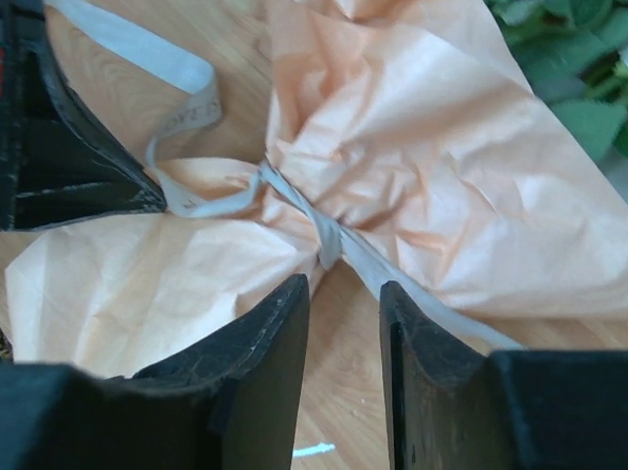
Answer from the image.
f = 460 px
[INFO] L/R of the peach paper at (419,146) w.r.t. gripper: right
[INFO] end effector to the peach paper axial: 87 mm
